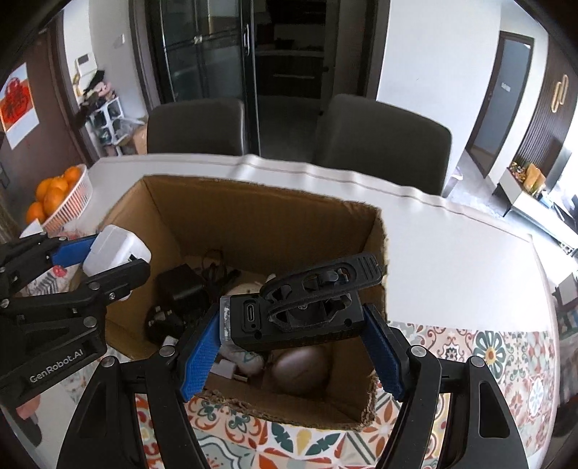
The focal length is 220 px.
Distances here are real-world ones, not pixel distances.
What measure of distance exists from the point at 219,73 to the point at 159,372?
161.0 centimetres

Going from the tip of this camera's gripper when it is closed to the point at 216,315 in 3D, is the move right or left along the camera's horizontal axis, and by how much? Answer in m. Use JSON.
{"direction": "left", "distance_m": 0.038}

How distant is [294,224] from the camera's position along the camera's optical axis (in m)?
0.195

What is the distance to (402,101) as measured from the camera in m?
0.883

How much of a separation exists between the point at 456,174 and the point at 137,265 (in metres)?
1.905

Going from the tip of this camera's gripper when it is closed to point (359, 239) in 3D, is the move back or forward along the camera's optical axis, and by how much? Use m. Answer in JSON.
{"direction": "forward", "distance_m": 0.058}

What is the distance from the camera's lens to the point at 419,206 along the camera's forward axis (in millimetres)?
393

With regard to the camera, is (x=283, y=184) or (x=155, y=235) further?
(x=283, y=184)

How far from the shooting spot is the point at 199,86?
1148 mm

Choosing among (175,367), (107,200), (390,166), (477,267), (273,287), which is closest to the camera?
(175,367)

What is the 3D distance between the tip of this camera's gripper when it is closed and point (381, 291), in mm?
53

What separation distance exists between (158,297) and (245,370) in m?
0.151

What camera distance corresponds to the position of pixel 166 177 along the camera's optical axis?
0.611 ft

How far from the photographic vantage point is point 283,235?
0.696ft

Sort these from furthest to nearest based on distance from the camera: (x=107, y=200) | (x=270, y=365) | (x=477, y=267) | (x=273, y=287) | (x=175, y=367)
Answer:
(x=107, y=200), (x=477, y=267), (x=270, y=365), (x=273, y=287), (x=175, y=367)

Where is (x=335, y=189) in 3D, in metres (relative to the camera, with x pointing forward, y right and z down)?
(0.411, 0.083, -0.112)

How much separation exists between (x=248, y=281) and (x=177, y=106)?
55.5cm

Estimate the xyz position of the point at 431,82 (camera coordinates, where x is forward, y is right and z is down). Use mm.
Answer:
(728, 718, -856)

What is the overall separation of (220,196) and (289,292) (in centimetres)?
13.2

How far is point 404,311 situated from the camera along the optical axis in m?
0.270

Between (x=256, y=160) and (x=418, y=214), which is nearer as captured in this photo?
(x=418, y=214)

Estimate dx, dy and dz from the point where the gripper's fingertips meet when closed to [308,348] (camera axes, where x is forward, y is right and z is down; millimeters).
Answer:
(74, 15, 62)

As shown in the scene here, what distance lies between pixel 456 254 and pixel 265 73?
3232mm

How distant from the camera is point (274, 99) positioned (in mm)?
2694

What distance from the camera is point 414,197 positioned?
40.3 cm

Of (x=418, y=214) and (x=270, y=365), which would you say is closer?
(x=270, y=365)

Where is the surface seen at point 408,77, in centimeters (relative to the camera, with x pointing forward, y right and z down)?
(76.0, 58.6, -86.9)
